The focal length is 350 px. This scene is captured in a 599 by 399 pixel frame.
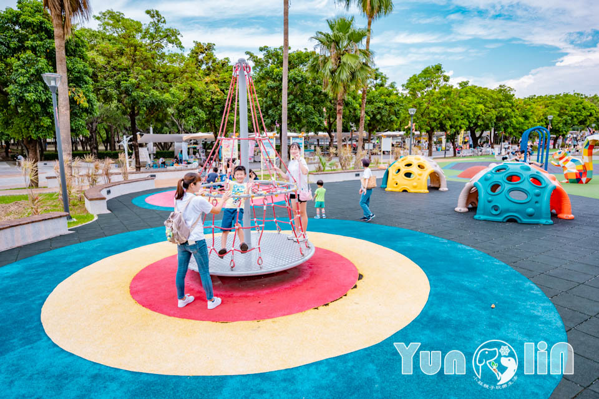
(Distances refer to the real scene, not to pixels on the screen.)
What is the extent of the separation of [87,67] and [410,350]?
65.9ft

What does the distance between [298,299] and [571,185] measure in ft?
58.5

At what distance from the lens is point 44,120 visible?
54.9 ft

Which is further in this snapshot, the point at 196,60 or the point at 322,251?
the point at 196,60

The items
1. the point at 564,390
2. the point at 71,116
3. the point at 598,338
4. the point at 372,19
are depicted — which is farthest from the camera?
the point at 372,19

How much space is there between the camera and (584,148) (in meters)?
16.7

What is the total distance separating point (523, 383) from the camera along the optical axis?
3.16 meters

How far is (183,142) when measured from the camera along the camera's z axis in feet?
101

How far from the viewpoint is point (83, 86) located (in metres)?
17.5

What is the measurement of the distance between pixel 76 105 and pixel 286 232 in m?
15.5

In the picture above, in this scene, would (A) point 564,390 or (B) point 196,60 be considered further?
(B) point 196,60

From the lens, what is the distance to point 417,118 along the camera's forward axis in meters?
36.5

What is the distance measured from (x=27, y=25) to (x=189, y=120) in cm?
1093

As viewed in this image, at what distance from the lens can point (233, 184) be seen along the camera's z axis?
18.2 ft

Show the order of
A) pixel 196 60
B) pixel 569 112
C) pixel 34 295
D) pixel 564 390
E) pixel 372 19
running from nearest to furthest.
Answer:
pixel 564 390, pixel 34 295, pixel 372 19, pixel 196 60, pixel 569 112

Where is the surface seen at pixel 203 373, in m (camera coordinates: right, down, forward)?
(-0.92, 1.65, 3.31)

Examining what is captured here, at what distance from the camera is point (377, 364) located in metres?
3.42

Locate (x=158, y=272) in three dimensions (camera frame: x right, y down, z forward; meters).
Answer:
(-2.43, 1.26, 6.02)

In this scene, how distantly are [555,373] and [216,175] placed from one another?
6365mm

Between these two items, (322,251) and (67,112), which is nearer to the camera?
(322,251)

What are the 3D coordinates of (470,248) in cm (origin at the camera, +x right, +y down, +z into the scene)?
(357, 101, 727)

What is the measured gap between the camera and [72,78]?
17.2 metres

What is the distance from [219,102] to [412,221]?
22.5m
